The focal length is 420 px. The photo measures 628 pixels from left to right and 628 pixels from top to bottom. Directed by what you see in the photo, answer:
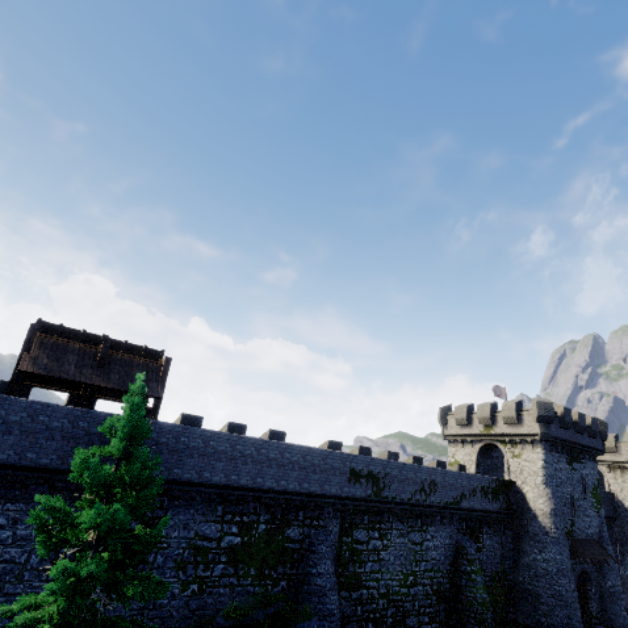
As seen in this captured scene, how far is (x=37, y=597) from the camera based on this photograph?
31.5ft

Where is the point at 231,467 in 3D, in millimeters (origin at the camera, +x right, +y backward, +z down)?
(-4230, -21592, 8014)

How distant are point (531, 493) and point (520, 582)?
6.76 meters

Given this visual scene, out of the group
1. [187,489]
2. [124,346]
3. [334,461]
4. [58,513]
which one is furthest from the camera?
[334,461]

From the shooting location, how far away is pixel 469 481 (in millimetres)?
31876

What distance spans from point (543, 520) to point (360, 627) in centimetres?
1744

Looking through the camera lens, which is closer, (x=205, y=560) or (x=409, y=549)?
(x=205, y=560)

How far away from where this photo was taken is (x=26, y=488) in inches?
669

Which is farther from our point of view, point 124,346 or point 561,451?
point 561,451

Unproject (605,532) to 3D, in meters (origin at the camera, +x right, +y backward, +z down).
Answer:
(26.13, -36.39, 19.72)

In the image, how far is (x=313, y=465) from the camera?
2434cm

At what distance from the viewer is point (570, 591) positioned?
29.9 metres

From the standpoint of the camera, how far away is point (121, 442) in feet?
40.8

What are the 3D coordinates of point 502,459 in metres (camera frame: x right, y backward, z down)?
(20.12, -43.75, 15.59)

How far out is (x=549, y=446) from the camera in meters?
34.6

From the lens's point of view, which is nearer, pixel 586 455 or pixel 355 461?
pixel 355 461

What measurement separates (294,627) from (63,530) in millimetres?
11616

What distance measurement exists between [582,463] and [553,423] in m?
6.35

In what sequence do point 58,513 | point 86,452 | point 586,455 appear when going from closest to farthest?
point 58,513
point 86,452
point 586,455

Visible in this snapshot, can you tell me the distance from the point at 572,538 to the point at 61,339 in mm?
39545

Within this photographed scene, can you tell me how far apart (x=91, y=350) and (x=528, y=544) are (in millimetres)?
34405

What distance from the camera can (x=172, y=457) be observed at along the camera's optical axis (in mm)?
20074

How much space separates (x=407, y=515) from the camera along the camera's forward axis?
28186 millimetres
